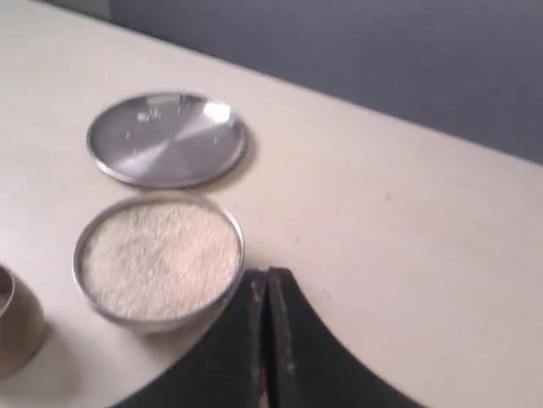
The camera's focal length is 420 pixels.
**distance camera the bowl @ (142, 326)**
30.4 centimeters

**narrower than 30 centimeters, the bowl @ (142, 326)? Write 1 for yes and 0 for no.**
1

